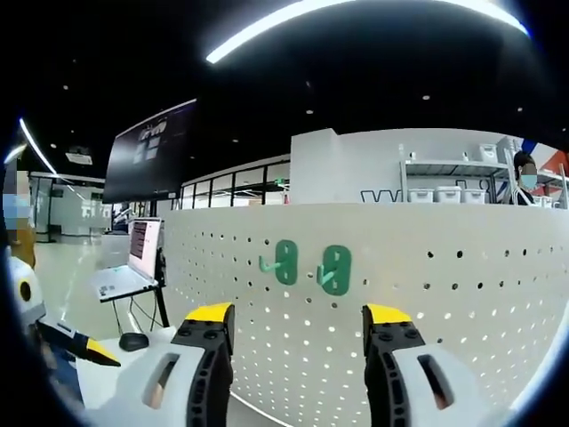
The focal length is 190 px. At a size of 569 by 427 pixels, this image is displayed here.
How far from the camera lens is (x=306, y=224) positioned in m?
0.171

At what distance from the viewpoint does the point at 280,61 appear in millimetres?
1626

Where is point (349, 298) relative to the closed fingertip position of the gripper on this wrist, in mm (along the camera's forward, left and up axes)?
(19, -35, -13)

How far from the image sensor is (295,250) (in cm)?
17.6

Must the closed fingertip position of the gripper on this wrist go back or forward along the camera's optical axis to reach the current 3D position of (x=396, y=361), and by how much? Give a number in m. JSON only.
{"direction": "back", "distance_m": 0.081}

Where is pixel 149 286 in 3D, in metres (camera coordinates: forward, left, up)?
(0.488, 0.518, -0.244)

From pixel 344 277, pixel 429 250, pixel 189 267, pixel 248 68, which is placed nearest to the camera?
pixel 429 250

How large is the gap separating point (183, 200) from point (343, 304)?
6.349 m

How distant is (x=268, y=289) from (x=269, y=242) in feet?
0.175

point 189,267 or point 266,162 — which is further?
point 266,162

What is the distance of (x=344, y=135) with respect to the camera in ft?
8.773

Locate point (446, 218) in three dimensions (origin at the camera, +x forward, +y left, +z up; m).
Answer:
(0.109, -0.115, 0.000)

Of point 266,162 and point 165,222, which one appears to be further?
point 266,162

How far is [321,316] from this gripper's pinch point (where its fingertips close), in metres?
0.050

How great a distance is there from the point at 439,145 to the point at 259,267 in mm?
2863

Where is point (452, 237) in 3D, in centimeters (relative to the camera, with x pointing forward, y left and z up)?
(10.5, -11.9, -1.5)

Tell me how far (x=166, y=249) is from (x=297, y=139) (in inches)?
115.27

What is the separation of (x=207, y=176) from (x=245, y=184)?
142.5 centimetres

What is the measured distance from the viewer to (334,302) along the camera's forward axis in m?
0.153

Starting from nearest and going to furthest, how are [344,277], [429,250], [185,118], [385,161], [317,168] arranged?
[429,250], [344,277], [185,118], [385,161], [317,168]

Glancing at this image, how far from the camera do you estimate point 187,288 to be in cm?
29.5

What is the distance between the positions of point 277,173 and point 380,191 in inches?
83.64

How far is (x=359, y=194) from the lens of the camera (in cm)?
251.5

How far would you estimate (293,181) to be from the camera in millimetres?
2866

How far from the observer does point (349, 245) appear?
0.149 m

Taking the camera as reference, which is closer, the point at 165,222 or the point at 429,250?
the point at 429,250

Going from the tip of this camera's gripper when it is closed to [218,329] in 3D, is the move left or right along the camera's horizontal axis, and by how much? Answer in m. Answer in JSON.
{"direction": "left", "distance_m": 0.044}
